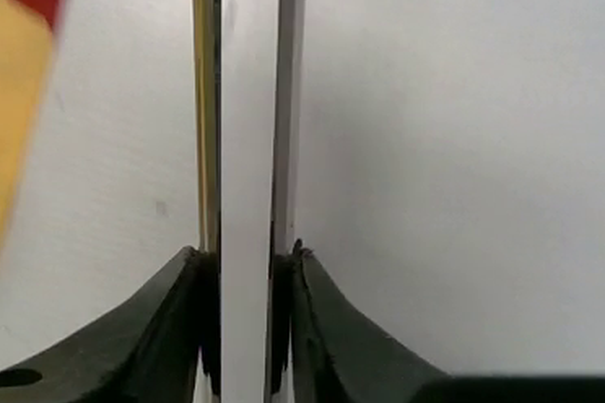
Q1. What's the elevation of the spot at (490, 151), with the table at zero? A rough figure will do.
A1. The spot at (490, 151) is 0 in above the table.

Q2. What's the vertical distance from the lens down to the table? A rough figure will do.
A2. The lens's height over the table is 9 in.

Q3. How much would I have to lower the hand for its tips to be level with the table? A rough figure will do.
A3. To bring its tips level with the table, the hand must descend 3 in.

